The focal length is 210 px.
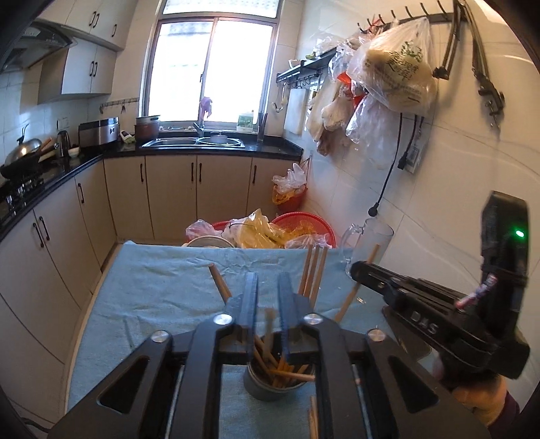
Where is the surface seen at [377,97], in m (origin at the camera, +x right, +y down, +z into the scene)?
(0.319, -0.374, 0.462)

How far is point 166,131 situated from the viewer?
1.56m

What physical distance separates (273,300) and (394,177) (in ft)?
1.81

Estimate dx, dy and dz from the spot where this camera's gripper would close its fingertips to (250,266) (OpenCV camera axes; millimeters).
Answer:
(-42, 65, 356)

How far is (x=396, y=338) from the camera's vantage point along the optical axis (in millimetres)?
335

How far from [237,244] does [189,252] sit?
1.241ft

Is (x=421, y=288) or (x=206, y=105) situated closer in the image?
(x=421, y=288)

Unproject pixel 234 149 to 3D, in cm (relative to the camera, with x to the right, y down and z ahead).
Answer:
(-22.6, -49.7, 128.5)

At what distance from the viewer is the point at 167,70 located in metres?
1.34

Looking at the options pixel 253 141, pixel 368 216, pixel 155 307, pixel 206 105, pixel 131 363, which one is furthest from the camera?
pixel 253 141

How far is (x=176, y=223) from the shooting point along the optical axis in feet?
4.78

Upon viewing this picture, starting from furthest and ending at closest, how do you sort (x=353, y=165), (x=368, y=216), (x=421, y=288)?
(x=353, y=165) → (x=368, y=216) → (x=421, y=288)

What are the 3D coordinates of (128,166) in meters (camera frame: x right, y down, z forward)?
(-0.956, -0.397, 1.146)

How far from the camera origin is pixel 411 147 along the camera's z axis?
49.9 centimetres

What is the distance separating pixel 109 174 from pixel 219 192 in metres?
0.85

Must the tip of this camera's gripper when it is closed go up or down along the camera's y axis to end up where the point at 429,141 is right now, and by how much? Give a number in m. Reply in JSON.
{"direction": "up", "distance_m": 0.277}

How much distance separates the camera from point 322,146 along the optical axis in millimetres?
976

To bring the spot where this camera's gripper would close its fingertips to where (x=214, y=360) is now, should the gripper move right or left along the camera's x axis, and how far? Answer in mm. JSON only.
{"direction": "left", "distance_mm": 17}

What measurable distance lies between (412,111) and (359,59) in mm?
206

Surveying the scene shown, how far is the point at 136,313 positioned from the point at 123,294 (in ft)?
0.20

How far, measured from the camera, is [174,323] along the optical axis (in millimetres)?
314

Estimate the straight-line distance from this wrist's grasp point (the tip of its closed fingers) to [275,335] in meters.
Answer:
0.15

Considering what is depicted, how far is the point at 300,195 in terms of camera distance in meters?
1.28

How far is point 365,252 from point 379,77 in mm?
462

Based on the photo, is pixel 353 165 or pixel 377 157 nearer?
pixel 377 157

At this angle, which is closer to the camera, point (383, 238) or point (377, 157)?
point (383, 238)

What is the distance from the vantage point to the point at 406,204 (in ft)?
1.80
